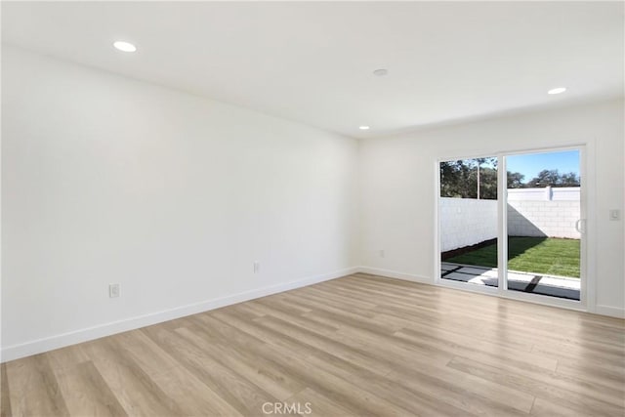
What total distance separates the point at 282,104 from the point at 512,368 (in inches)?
137

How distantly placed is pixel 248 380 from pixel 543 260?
4.06 metres

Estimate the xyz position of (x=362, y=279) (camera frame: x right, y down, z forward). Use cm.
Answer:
(86, 122, 517)

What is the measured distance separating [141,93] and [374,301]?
3604mm

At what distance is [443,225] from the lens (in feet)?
16.2

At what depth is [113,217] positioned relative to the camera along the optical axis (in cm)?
292

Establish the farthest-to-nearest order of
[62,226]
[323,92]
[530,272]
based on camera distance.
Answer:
1. [530,272]
2. [323,92]
3. [62,226]

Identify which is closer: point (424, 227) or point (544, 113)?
point (544, 113)

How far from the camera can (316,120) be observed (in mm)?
4547

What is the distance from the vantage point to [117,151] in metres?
2.94

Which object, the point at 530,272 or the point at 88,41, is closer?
the point at 88,41

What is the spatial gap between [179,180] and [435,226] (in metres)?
3.78

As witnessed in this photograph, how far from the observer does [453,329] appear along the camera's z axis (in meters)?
3.04

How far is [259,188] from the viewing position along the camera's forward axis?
4148mm

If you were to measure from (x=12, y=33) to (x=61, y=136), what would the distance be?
774 mm

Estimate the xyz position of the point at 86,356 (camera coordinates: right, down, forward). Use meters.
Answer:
(-1.83, 1.20, 2.46)

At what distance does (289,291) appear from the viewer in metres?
4.45

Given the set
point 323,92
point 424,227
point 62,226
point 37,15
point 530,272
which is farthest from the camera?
point 424,227

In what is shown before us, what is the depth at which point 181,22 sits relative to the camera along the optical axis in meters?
2.12

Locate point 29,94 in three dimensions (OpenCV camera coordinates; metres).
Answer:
(-2.33, -0.94, 2.50)

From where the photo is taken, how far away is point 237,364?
7.70 ft

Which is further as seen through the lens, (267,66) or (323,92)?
(323,92)

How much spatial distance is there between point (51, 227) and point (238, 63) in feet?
7.04
